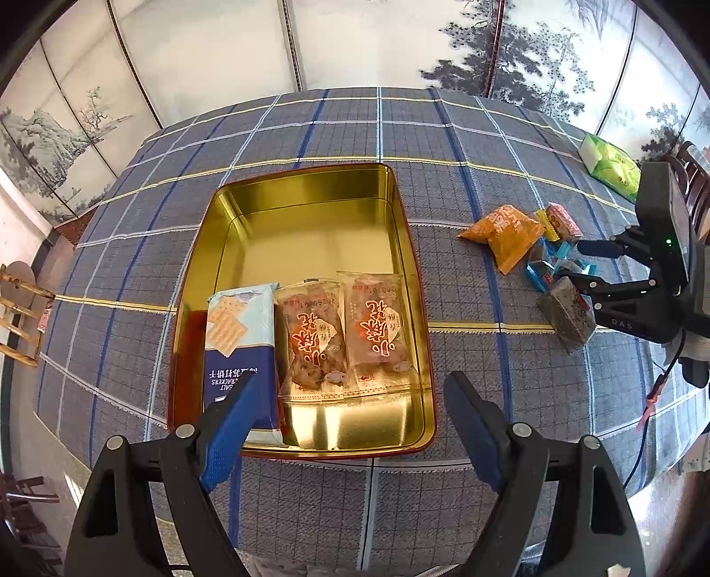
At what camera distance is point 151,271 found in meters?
0.258

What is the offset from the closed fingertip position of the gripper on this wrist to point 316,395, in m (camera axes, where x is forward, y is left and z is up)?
(0.055, 0.026, -0.032)

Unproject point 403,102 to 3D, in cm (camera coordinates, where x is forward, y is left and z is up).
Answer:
(39.0, -9.0, 35.6)

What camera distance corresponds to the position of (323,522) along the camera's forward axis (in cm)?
15.1

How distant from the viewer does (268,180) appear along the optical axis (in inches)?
9.43

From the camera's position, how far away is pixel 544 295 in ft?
0.667

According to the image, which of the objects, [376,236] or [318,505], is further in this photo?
[376,236]

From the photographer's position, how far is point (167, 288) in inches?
9.72

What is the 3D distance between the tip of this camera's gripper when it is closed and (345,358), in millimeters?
60

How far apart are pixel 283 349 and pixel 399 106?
17.35 inches

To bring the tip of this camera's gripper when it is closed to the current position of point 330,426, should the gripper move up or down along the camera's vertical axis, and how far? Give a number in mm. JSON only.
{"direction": "down", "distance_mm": 56}

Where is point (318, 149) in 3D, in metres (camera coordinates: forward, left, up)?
(0.327, 0.046, 0.206)

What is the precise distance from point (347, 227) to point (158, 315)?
8.56 inches

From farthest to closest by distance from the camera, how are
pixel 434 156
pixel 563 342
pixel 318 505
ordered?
1. pixel 434 156
2. pixel 563 342
3. pixel 318 505

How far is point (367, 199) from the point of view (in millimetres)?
273

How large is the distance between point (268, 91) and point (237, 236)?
597mm

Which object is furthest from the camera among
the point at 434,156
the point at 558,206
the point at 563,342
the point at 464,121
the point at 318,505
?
the point at 464,121

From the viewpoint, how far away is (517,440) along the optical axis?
0.063 meters

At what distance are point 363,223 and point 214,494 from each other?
0.925 feet

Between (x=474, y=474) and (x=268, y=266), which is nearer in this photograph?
(x=474, y=474)

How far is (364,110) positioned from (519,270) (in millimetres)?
356

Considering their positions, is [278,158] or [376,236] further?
[278,158]

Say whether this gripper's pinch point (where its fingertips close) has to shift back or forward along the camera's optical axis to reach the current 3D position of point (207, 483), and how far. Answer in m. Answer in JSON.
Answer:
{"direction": "back", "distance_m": 0.076}

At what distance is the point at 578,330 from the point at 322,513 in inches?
9.94

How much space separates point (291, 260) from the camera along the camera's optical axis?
9.77 inches

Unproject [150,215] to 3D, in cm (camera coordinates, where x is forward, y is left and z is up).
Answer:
(30.6, 29.9, 12.8)

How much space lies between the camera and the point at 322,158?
0.316m
